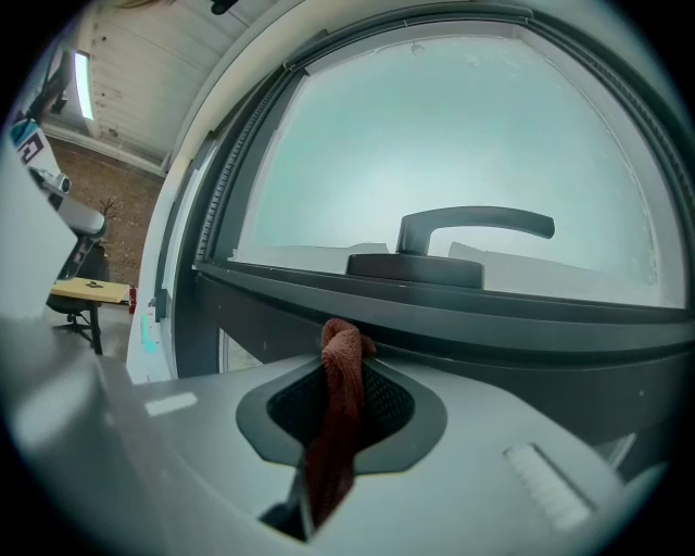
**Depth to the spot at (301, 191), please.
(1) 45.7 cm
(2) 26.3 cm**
2

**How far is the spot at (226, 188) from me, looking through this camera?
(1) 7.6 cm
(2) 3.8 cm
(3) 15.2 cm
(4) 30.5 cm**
4

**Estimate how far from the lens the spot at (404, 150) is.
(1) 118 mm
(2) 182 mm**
2

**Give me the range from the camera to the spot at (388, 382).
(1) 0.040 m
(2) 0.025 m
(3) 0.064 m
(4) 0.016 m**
3

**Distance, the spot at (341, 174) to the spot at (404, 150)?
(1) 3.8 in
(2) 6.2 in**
1

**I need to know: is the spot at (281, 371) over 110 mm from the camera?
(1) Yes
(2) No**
2

